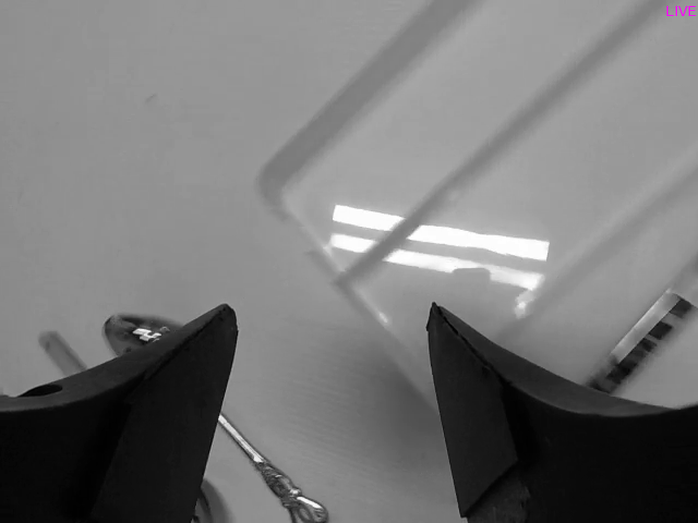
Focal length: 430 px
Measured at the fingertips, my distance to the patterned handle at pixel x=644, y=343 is eighteen centimetres.
